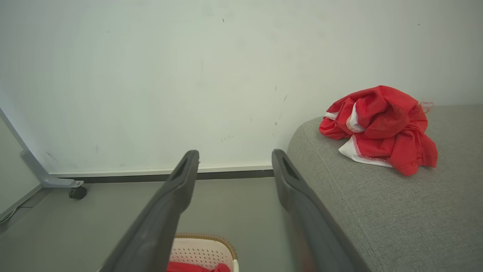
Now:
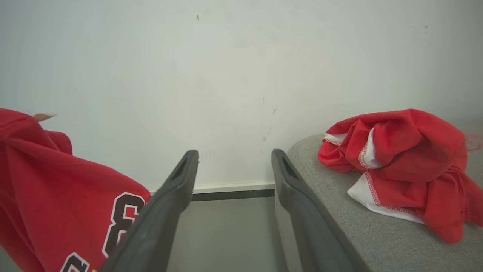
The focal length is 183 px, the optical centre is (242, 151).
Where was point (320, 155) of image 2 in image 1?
[320, 127]
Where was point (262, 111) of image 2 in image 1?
[274, 99]
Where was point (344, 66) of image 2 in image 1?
[344, 60]
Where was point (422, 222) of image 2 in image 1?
[391, 166]
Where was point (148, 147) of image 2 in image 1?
[176, 130]
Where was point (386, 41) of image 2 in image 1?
[380, 38]
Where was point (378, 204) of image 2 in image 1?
[359, 155]
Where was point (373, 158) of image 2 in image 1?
[356, 122]
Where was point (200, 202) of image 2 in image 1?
[218, 180]
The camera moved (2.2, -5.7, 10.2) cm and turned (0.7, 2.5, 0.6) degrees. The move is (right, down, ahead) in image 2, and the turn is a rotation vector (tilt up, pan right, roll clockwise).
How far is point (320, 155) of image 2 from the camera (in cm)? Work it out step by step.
Match in image 1: (320, 127)
Lens distortion: small
With the camera's turn undone = (320, 127) rotated by (-0.7, -2.5, -0.6) degrees = (310, 129)
Disparity in y = 129 − 155 = -26 px
Pixels from centre = 129 − 151 = -22 px
Depth = (focal length × move down − pixels from centre × move ahead) ÷ disparity = (183 × (-5.7) − (-22) × 10.2) ÷ (-26) = (-1043.1 − (-224.4)) ÷ (-26) = -818.7 ÷ (-26) = 31.5 cm
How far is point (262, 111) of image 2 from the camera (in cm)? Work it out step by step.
Match in image 1: (274, 99)
Lens distortion: small
With the camera's turn undone = (274, 99) rotated by (-0.7, -2.5, -0.6) degrees = (265, 101)
Disparity in y = 101 − 111 = -10 px
Pixels from centre = 101 − 151 = -50 px
Depth = (focal length × move down − pixels from centre × move ahead) ÷ disparity = (183 × (-5.7) − (-50) × 10.2) ÷ (-10) = (-1043.1 − (-510)) ÷ (-10) = -533.1 ÷ (-10) = 53.3 cm
